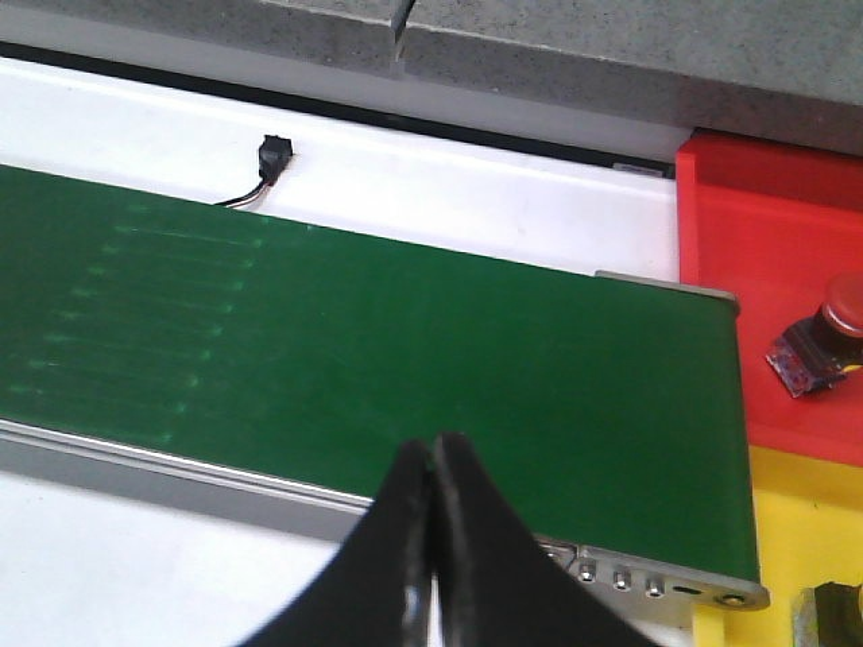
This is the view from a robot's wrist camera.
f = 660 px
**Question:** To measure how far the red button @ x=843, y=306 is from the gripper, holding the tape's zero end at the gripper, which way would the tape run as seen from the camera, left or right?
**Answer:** Right

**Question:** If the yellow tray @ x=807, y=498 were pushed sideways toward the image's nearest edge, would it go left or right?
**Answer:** Right

